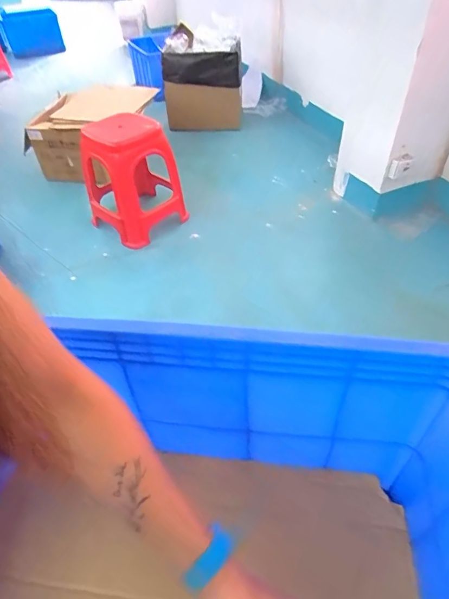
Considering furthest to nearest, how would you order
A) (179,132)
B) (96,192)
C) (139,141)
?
1. (179,132)
2. (96,192)
3. (139,141)

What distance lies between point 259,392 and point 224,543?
14.9cm

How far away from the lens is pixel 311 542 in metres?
0.506

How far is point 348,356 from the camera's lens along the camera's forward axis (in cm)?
37.6

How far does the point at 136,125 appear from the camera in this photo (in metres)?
1.677

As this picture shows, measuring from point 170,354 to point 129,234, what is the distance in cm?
145.0

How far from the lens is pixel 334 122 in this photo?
225.9 cm

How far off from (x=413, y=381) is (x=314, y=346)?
107mm

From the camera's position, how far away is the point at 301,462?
0.538m

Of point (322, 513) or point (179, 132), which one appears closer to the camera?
point (322, 513)

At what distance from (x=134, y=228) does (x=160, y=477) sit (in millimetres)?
1546

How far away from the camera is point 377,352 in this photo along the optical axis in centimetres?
36.8

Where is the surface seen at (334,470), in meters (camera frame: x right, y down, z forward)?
(0.153, 0.238, 0.544)

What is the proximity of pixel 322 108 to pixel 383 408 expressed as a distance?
7.832 ft

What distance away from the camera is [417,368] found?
37.2cm

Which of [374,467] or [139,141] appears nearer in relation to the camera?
[374,467]

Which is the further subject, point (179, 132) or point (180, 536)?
point (179, 132)

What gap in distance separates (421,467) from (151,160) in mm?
1790

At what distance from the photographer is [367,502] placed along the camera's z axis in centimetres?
51.6

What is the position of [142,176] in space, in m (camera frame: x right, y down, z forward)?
(-0.420, -0.634, 2.010)

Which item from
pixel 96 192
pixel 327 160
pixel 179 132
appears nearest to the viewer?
pixel 96 192

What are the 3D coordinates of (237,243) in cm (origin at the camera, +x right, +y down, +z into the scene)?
(6.7, -28.1, 197.9)

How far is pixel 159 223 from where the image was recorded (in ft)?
6.069
